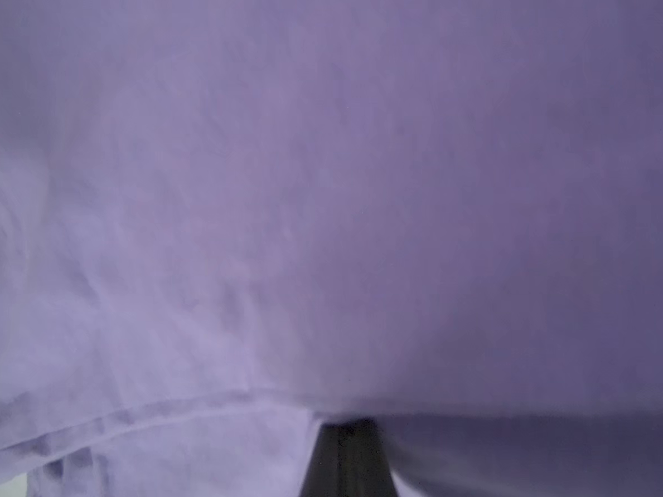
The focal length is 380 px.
Identify the one closer to the camera: the surface at (x=274, y=411) or the surface at (x=396, y=392).
Answer: surface at (x=396, y=392)
please estimate depth for the surface at (x=267, y=405)
[centimeters]
Answer: 11.3
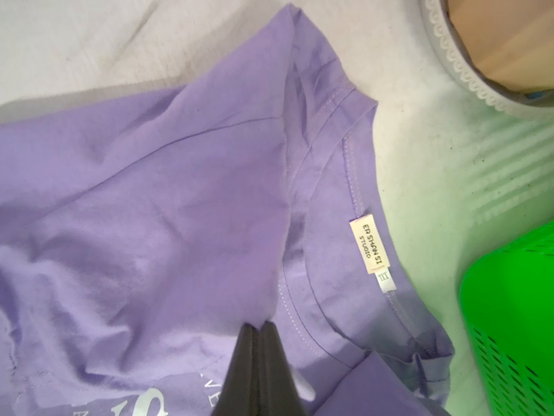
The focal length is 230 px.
Identify the one closer to the camera: the surface at (x=66, y=223) or the surface at (x=365, y=332).
Answer: surface at (x=66, y=223)
please estimate depth for the surface at (x=7, y=151)
[centimeters]
Answer: 11.8
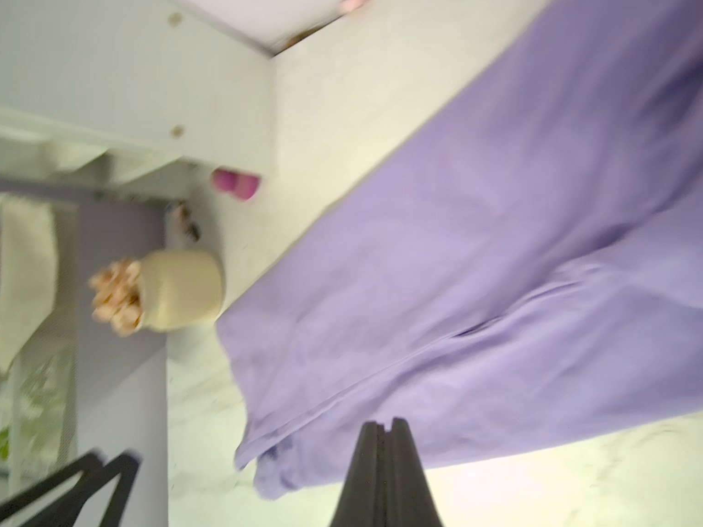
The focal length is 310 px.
Identify the one closer to the camera: the surface at (x=393, y=516) or the surface at (x=287, y=294).
Answer: surface at (x=393, y=516)
please estimate depth for the surface at (x=654, y=301)
[centimeters]
Answer: 16.0
